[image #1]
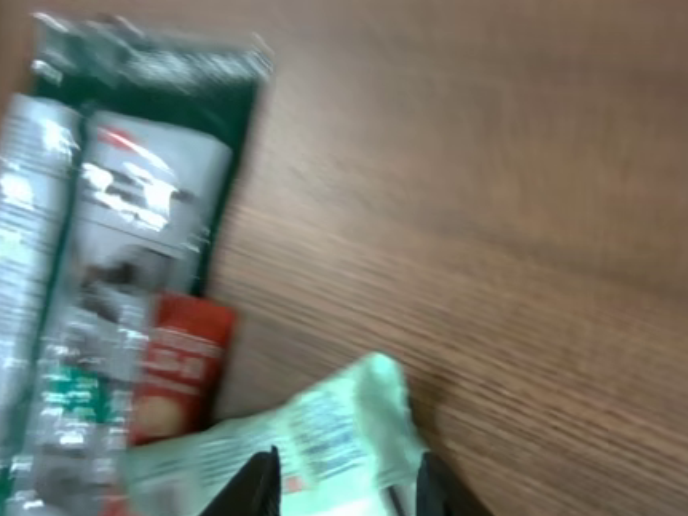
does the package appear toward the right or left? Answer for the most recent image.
left
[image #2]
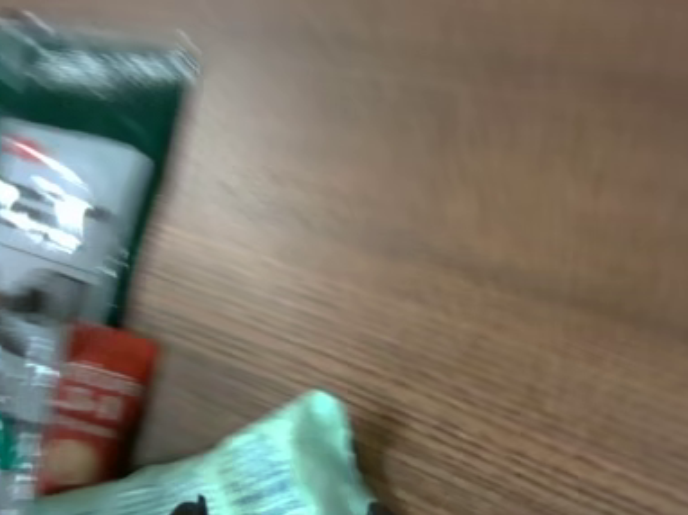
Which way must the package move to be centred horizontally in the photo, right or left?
right
